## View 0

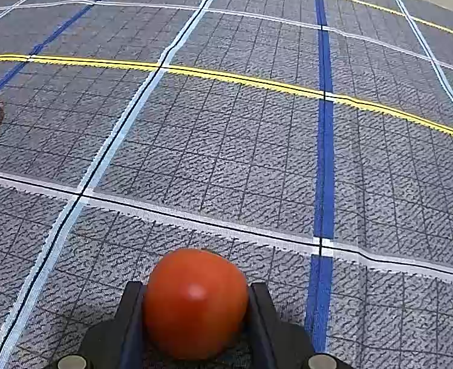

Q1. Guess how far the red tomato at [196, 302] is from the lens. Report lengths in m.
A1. 0.096

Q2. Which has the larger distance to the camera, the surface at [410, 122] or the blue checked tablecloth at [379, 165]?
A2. surface at [410, 122]

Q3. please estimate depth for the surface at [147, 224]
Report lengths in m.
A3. 0.146

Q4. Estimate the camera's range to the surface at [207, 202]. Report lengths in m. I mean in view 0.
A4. 0.156

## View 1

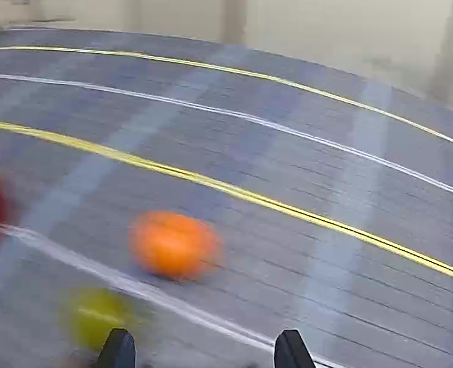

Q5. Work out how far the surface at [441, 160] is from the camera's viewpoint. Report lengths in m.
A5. 0.351

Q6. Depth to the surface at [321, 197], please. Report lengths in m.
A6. 0.289

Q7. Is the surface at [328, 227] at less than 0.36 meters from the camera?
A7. yes

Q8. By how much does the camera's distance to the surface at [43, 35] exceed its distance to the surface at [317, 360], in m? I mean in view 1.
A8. 0.434

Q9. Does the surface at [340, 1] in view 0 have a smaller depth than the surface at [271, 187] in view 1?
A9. no

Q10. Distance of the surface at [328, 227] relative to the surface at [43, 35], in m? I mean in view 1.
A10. 0.636

